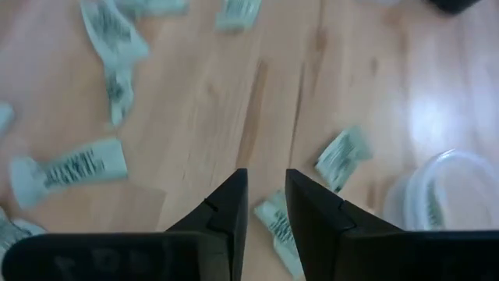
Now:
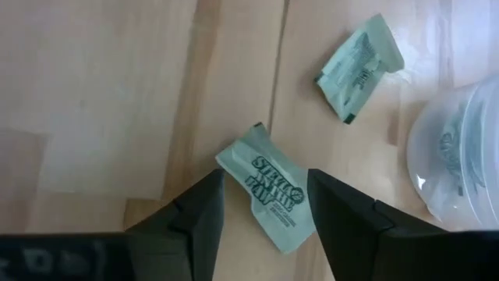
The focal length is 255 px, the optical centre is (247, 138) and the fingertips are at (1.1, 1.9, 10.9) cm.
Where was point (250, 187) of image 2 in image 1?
[273, 231]
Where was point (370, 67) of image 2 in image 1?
[350, 157]
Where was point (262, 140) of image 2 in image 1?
[281, 201]
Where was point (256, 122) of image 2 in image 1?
[277, 190]
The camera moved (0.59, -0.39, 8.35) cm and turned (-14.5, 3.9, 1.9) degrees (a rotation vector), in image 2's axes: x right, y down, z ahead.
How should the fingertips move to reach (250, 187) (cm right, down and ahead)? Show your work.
In image 1: (273, 231)
Lens distortion: small
Without the rotation = (273, 231) rotated by (14.5, -3.9, -1.9) degrees = (256, 162)
Parallax in y = 162 - 187 = -25 px
Pixels from centre = 162 - 138 = 24 px
Depth = (focal length × move down - pixels from centre × move ahead) / parallax = (255 × (-0.39) - 24 × 8.35) / (-25) = (-99.45 - 200.4) / (-25) = -299.85 / (-25) = 12.0 cm
Right of the camera = (x - centre x) × depth / focal length = (250 - 247) × 12.0 / 255 = 0.1 cm
Down from the camera = (y - centre y) × depth / focal length = (187 - 138) × 12.0 / 255 = 2.3 cm
Offset = (right, down, depth) - fingertips = (0.1, 2.3, 12.0) - (1.1, 1.9, 10.9) = (-1.0, 0.4, 1.1) cm
Between the fingers? maybe
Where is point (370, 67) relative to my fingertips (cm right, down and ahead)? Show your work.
In image 1: (350, 157)
Lens distortion: small
Without the rotation = (350, 157) rotated by (14.5, -3.9, -1.9) degrees = (331, 89)
Parallax in x = 331 - 370 = -39 px
Pixels from centre = 331 - 247 = 84 px
Depth = (focal length × move right - pixels from centre × move ahead) / parallax = (255 × 0.59 - 84 × 8.35) / (-39) = (150.45 - 701.4) / (-39) = -550.95 / (-39) = 14.1 cm
Right of the camera = (x - centre x) × depth / focal length = (370 - 247) × 14.1 / 255 = 6.8 cm
Down from the camera = (y - centre y) × depth / focal length = (67 - 138) × 14.1 / 255 = -3.9 cm
Offset = (right, down, depth) - fingertips = (6.8, -3.9, 14.1) - (1.1, 1.9, 10.9) = (5.7, -5.8, 3.2) cm
Between the fingers? no
